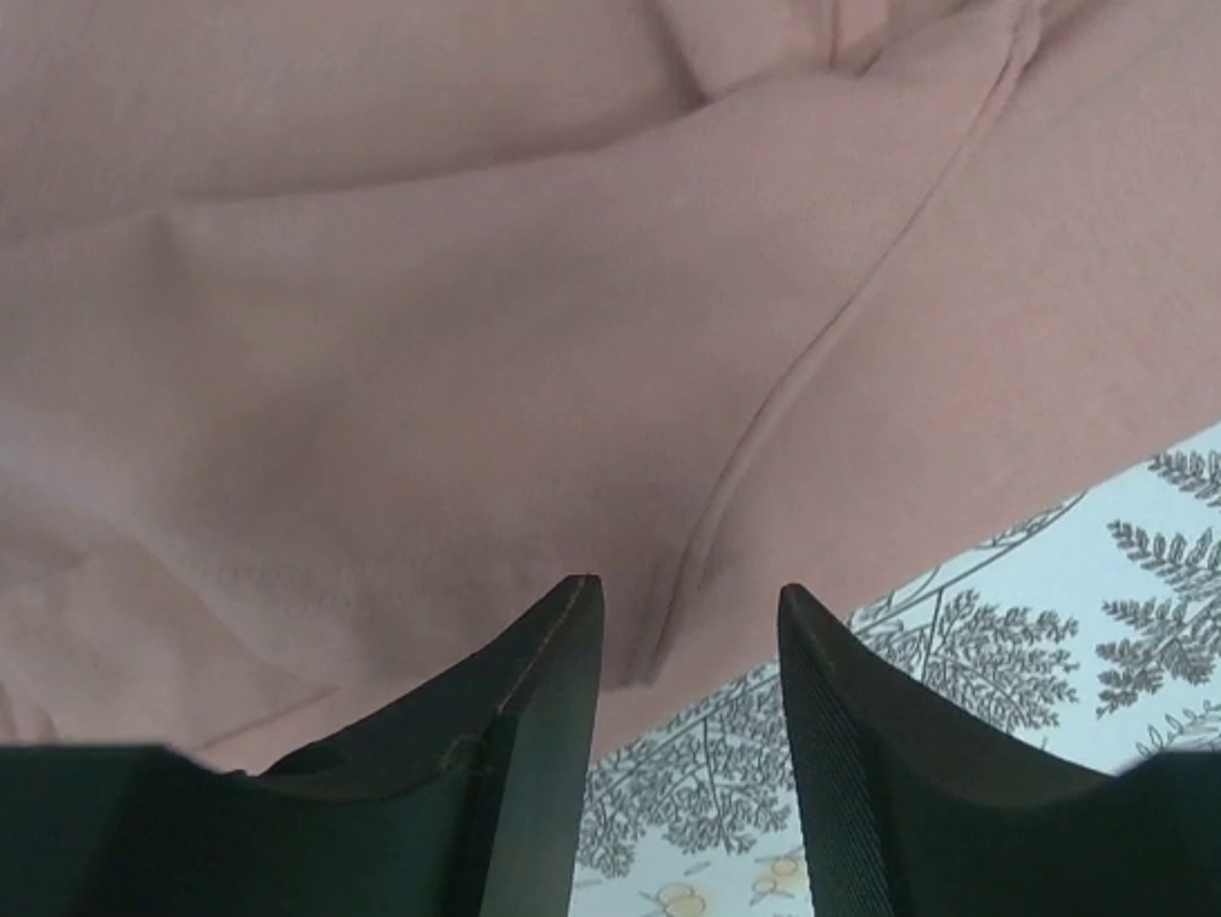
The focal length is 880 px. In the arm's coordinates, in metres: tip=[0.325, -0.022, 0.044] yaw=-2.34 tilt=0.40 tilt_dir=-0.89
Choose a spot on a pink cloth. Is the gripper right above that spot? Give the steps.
Pink cloth: pixel (437, 280)
Where the gripper would land: (679, 534)
Gap right in the picture ≈ -0.039 m
Gap up in the picture ≈ 0.049 m
Picture right, in the arm's axes = (cos(yaw), sin(yaw)) = (cos(-2.34), sin(-2.34)) = (-0.696, -0.718)
Picture up, in the arm's axes = (-sin(yaw), cos(yaw)) = (0.718, -0.696)
Move = gap right × picture right + gap up × picture up = -0.039 × (-0.696, -0.718) + 0.049 × (0.718, -0.696) = (0.062, -0.006) m
New position = tip + move = (0.325, -0.022) + (0.062, -0.006) = (0.387, -0.028) m
Distance to move = √(0.062² + (-0.006)²) = 0.062 m
Lined up (within 0.02 m)? 0.062 ≥ 0.02, so no
